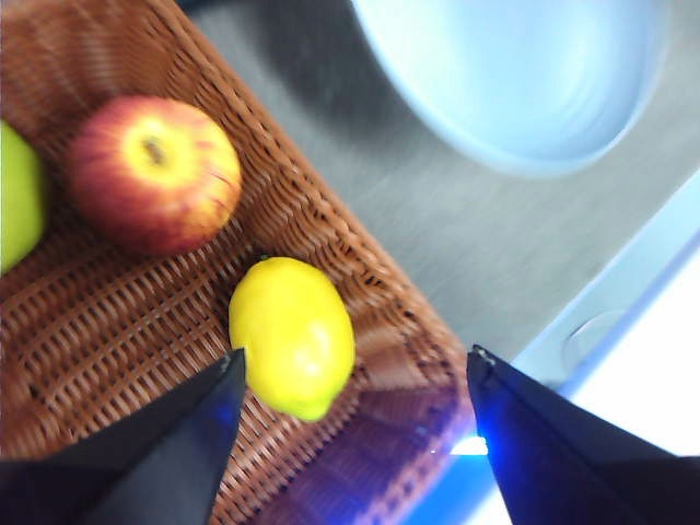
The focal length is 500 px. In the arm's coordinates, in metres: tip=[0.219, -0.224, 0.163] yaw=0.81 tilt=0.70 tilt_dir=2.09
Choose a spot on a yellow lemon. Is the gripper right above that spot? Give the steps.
Yellow lemon: pixel (290, 325)
Where the gripper would land: (310, 386)
Offset right in the picture: about -0.010 m
Offset up in the picture: about 0.026 m
Picture right, in the arm's axes = (cos(yaw), sin(yaw)) = (cos(0.81), sin(0.81)) = (0.689, 0.724)
Picture up, in the arm's axes = (-sin(yaw), cos(yaw)) = (-0.724, 0.689)
Move = offset right * picture right + offset up * picture up = -0.010 * (0.689, 0.724) + 0.026 * (-0.724, 0.689) = (-0.026, 0.011) m
Target = tip + move = (0.219, -0.224) + (-0.026, 0.011) = (0.193, -0.213) m
Length of the move = sqrt((-0.026)^2 + 0.011^2) = 0.028 m
Lined up (within 0.02 m)? 0.028 >= 0.02, so no
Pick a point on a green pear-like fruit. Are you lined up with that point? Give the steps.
Green pear-like fruit: pixel (23, 190)
Where the gripper would land: (310, 386)
Offset right in the picture: about -0.125 m
Offset up in the picture: about 0.081 m
Picture right, in the arm's axes = (cos(yaw), sin(yaw)) = (cos(0.81), sin(0.81)) = (0.689, 0.724)
Picture up, in the arm's axes = (-sin(yaw), cos(yaw)) = (-0.724, 0.689)
Move = offset right * picture right + offset up * picture up = -0.125 * (0.689, 0.724) + 0.081 * (-0.724, 0.689) = (-0.145, -0.035) m
Target = tip + move = (0.219, -0.224) + (-0.145, -0.035) = (0.074, -0.259) m
Length of the move = sqrt((-0.145)^2 + (-0.035)^2) = 0.149 m
Lined up (within 0.02 m)? 0.149 >= 0.02, so no
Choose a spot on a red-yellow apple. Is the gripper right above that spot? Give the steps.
Red-yellow apple: pixel (154, 168)
Where the gripper would land: (310, 386)
Offset right in the picture: about -0.071 m
Offset up in the picture: about 0.089 m
Picture right, in the arm's axes = (cos(yaw), sin(yaw)) = (cos(0.81), sin(0.81)) = (0.689, 0.724)
Picture up, in the arm's axes = (-sin(yaw), cos(yaw)) = (-0.724, 0.689)
Move = offset right * picture right + offset up * picture up = -0.071 * (0.689, 0.724) + 0.089 * (-0.724, 0.689) = (-0.113, 0.010) m
Target = tip + move = (0.219, -0.224) + (-0.113, 0.010) = (0.106, -0.214) m
Length of the move = sqrt((-0.113)^2 + 0.010^2) = 0.113 m
Lined up (within 0.02 m)? 0.113 >= 0.02, so no
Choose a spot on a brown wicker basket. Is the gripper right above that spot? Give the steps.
Brown wicker basket: pixel (107, 327)
Where the gripper would land: (310, 386)
Offset right in the picture: about -0.097 m
Offset up in the picture: about 0.032 m
Picture right, in the arm's axes = (cos(yaw), sin(yaw)) = (cos(0.81), sin(0.81)) = (0.689, 0.724)
Picture up, in the arm's axes = (-sin(yaw), cos(yaw)) = (-0.724, 0.689)
Move = offset right * picture right + offset up * picture up = -0.097 * (0.689, 0.724) + 0.032 * (-0.724, 0.689) = (-0.090, -0.048) m
Target = tip + move = (0.219, -0.224) + (-0.090, -0.048) = (0.129, -0.272) m
Length of the move = sqrt((-0.090)^2 + (-0.048)^2) = 0.102 m
Lined up (within 0.02 m)? 0.102 >= 0.02, so no
